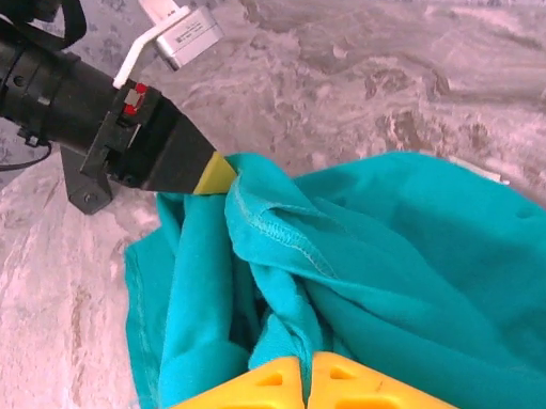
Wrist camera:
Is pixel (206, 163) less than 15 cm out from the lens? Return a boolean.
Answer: false
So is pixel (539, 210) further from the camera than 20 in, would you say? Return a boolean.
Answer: false
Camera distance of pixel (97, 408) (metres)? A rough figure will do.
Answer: The camera is 0.32 m from pixel (97, 408).
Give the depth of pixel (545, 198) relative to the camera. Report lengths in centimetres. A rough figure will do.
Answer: Estimated at 27 cm.
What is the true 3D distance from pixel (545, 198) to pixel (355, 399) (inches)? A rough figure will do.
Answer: 11 in or so.
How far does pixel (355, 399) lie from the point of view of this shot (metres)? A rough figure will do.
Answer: Roughly 0.07 m.
